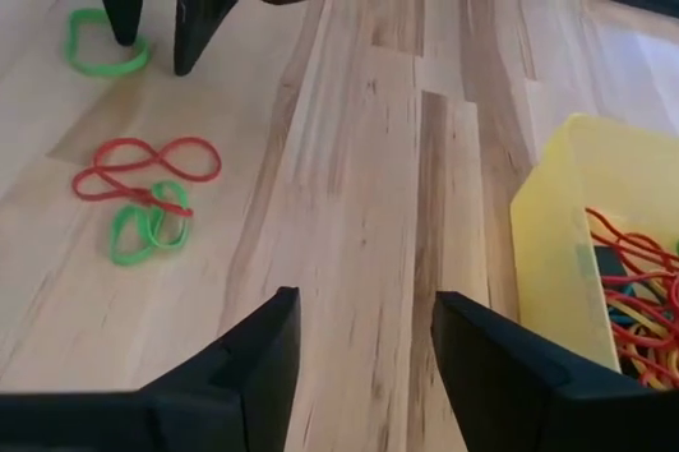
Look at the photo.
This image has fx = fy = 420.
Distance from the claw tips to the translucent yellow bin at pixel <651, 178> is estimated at 0.239 meters.
